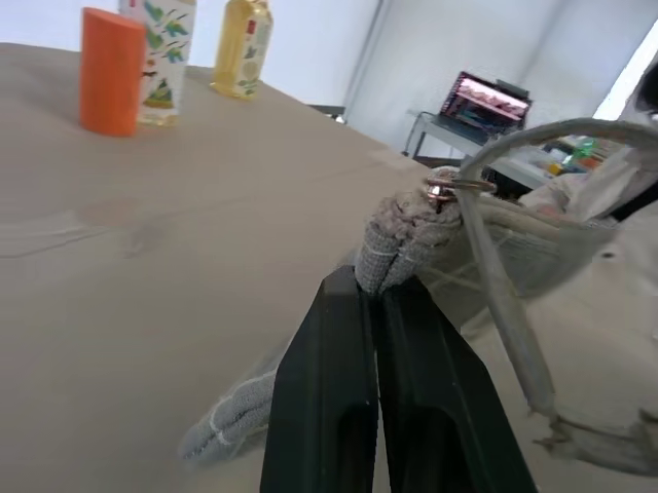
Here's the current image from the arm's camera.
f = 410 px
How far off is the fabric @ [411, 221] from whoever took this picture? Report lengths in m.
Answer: 0.074 m.
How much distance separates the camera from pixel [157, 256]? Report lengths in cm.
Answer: The camera is 25.2 cm from pixel [157, 256].
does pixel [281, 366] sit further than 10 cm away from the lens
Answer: No.
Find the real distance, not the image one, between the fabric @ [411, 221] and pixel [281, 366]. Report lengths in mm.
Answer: Close to 34 mm.
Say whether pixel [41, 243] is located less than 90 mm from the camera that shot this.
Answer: No.
